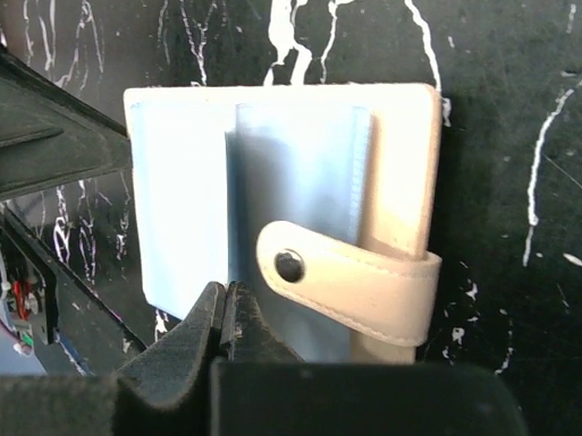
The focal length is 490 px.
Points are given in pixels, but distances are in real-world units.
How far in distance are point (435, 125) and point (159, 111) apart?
116mm

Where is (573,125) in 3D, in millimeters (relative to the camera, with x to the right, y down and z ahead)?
(60, -20, 110)

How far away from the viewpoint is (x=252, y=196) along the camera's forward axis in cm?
16.7

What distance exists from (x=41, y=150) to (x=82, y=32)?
86 mm

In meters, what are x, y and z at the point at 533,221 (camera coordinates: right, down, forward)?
(0.056, 0.001, 0.118)

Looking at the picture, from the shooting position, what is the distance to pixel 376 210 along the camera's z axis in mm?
135

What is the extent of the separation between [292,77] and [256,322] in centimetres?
9.0

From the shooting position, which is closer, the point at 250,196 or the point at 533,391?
the point at 533,391

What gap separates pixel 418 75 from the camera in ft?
0.43

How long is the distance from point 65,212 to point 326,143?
25.0 cm

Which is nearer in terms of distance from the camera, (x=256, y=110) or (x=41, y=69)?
(x=256, y=110)

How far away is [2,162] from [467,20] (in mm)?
194

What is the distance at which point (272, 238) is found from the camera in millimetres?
149

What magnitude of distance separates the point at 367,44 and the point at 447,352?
0.293 ft

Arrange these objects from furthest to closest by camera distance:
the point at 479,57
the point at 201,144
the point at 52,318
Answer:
the point at 52,318, the point at 201,144, the point at 479,57

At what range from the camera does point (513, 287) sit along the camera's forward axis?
124 millimetres

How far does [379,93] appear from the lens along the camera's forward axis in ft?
0.42

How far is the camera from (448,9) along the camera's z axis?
0.12 metres

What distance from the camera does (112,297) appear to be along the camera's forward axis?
11.57 inches

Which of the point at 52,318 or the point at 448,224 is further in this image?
the point at 52,318

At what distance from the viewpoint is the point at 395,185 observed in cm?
12.9

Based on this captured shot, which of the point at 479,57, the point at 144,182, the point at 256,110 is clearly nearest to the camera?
the point at 479,57

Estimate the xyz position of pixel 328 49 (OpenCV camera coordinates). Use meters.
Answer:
(0.011, -0.051, 0.151)
